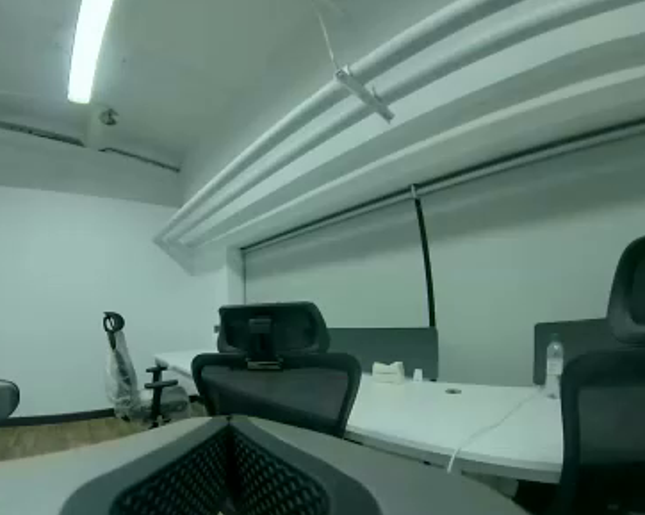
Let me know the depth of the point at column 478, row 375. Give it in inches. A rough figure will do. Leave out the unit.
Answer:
51
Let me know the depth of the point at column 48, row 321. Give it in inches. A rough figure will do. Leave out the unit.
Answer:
62
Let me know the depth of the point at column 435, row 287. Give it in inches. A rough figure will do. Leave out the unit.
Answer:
59
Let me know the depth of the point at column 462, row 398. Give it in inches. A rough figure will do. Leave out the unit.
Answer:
37
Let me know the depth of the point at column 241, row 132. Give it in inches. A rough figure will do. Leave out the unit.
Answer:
93
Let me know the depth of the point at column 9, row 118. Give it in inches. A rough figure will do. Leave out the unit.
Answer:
58
